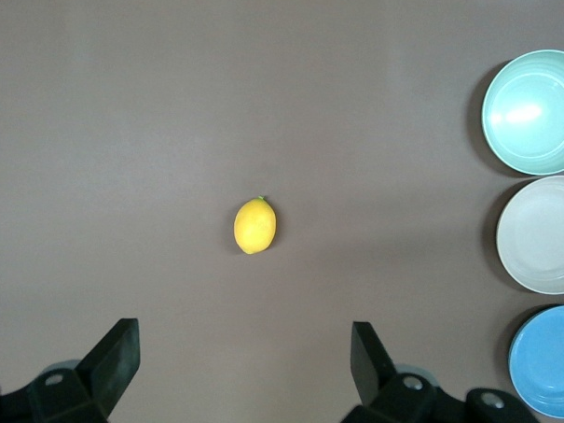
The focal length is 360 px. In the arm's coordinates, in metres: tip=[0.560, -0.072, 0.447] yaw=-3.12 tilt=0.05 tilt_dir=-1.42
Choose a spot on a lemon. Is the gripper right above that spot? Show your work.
Lemon: at (256, 218)
Going straight down, the gripper lands at: (264, 233)
Gap right in the picture ≈ -0.011 m
Gap up in the picture ≈ 0.024 m
Picture right, in the arm's axes = (cos(yaw), sin(yaw)) = (cos(-3.12), sin(-3.12)) = (-1.000, -0.022)
Picture up, in the arm's axes = (-sin(yaw), cos(yaw)) = (0.022, -1.000)
Move = gap right × picture right + gap up × picture up = -0.011 × (-1.000, -0.022) + 0.024 × (0.022, -1.000) = (0.012, -0.024) m
Goal = tip + move = (0.560, -0.072) + (0.012, -0.024) = (0.572, -0.096) m
Length of the move = √(0.012² + (-0.024)²) = 0.027 m
Lined up (within 0.02 m)? 0.027 ≥ 0.02, so no
